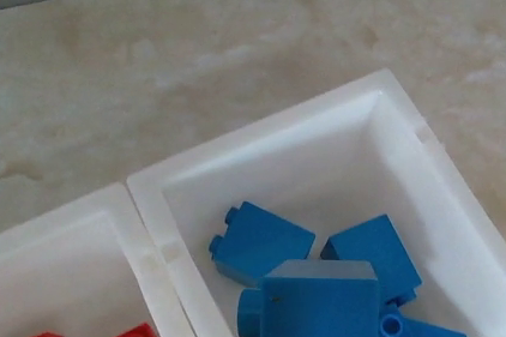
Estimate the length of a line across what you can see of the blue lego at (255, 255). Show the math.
Physical size ≈ 3.7 cm
Edges: (242, 283), (275, 214)
Size in pixels = √((275 − 242)² + (283 − 214)²) = 76 px
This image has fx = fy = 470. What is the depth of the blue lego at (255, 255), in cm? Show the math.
Depth = focal length × physical size / size in pixels = 470 × 3.7 / 76 = 22.9 cm
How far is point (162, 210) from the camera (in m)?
0.175
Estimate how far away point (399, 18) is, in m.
0.314
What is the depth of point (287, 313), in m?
0.077
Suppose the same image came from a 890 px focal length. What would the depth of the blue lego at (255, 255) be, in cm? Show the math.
Depth = focal length × physical size / size in pixels = 890 × 3.7 / 76 = 43.3 cm
